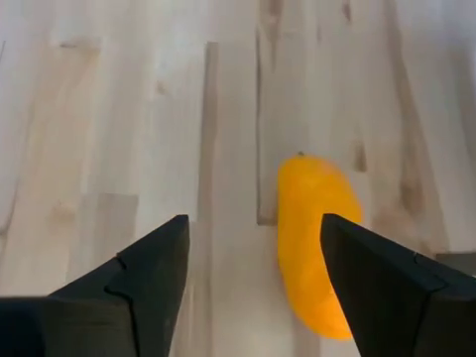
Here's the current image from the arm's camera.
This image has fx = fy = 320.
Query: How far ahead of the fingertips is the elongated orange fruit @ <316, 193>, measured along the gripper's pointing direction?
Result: 0.087 m
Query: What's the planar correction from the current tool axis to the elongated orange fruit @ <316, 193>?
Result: Right by 0.041 m / down by 0.024 m
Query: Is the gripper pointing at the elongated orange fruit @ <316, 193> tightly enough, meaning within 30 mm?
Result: No
